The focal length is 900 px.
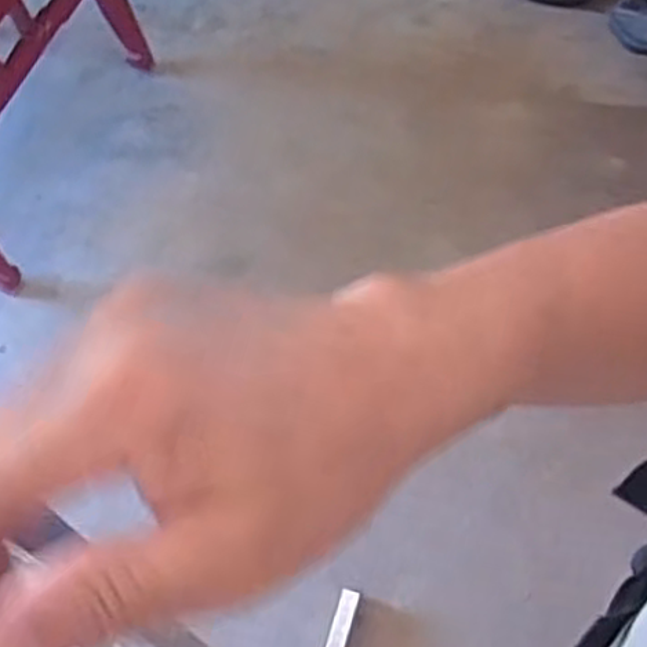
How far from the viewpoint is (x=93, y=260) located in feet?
6.18

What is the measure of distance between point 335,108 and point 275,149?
181mm

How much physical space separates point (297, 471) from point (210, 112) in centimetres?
192.5

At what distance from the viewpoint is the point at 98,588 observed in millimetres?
208

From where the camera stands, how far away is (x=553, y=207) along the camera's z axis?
5.987 ft

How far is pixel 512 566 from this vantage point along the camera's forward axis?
54.22 inches

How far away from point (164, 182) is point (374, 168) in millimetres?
459

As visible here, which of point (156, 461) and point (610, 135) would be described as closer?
point (156, 461)

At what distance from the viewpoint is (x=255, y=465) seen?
0.22 metres

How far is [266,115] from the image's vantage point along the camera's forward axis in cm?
203.3

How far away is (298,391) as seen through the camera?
231 mm

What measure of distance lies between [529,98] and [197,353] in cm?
183.4

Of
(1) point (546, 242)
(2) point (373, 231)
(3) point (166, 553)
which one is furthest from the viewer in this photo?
(2) point (373, 231)

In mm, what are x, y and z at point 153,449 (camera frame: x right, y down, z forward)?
(-38, 27, 213)

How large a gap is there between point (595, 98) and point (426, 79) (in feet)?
1.25

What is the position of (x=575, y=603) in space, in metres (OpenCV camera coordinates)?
(0.373, 0.406, 1.372)

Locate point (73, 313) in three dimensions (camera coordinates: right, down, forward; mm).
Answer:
(-495, -26, 1853)

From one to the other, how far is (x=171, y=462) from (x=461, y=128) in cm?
180.5

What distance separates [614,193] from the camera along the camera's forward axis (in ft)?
6.01

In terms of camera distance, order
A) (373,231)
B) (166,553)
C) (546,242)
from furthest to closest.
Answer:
(373,231), (546,242), (166,553)

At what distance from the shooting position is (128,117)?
6.868 ft

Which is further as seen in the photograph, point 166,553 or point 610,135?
point 610,135

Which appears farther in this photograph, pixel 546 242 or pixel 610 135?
pixel 610 135
